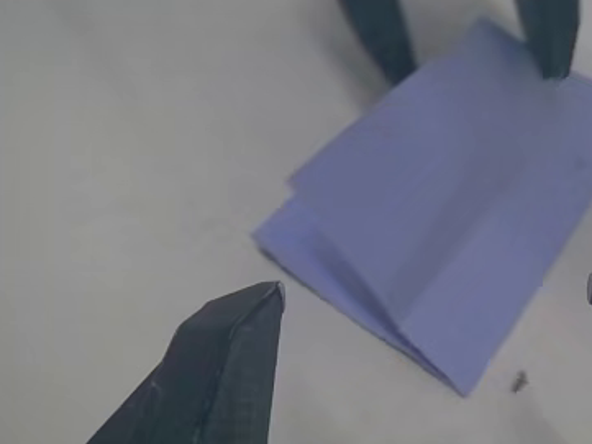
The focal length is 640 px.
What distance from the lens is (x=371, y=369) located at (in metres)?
0.170

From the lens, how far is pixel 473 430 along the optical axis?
16.1 centimetres

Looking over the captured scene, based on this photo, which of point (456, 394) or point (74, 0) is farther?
point (74, 0)

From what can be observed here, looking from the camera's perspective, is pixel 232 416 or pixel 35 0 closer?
pixel 232 416

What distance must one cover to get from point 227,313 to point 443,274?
10.6 centimetres

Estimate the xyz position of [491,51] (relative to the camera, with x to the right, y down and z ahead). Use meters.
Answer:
(0.068, -0.059, 0.216)

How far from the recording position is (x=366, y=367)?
17.0 cm

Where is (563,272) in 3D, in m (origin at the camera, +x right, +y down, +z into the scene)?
(0.082, 0.016, 0.187)

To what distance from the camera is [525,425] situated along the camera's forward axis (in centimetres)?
16.2

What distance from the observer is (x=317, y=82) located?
22.2 centimetres

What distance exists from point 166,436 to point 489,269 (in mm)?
135

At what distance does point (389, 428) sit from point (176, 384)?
102 mm

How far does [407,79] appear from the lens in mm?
201

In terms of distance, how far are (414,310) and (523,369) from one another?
0.035 metres

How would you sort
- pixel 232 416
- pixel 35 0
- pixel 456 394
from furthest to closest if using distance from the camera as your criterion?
pixel 35 0 > pixel 456 394 > pixel 232 416

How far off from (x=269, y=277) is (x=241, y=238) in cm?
1.6

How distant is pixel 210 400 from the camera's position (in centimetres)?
7.0

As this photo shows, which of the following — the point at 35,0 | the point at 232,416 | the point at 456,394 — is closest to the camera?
the point at 232,416

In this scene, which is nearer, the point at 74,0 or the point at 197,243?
the point at 197,243

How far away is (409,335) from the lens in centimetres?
17.0

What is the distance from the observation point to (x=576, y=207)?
20.0cm

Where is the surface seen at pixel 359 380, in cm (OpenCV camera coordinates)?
(1.7, 4.2, 16.8)
